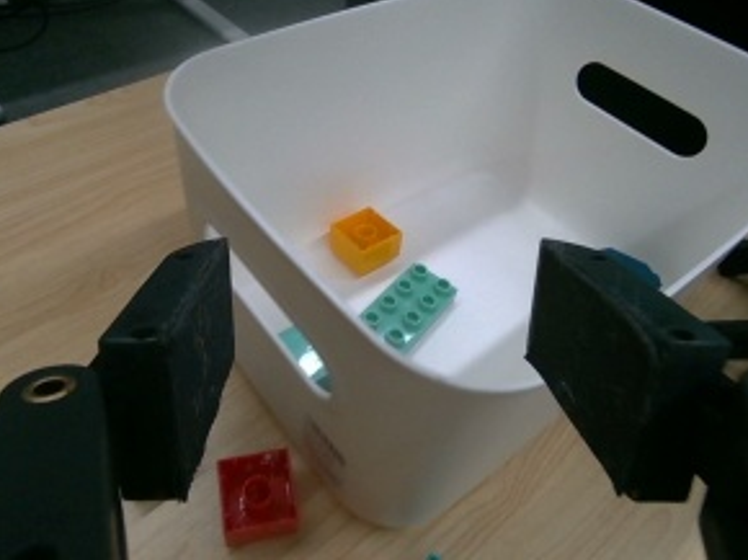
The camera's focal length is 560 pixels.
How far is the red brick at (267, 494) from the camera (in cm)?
23.6
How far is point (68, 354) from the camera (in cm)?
29.5
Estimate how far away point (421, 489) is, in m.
0.20
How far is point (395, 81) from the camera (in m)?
0.31
